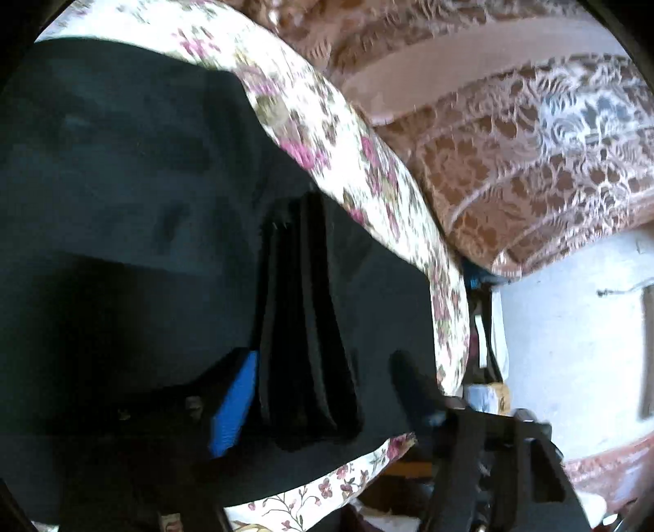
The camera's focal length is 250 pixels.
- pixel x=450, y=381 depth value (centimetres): 56.8
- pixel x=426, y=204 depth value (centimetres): 65.5
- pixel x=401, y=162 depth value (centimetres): 59.4
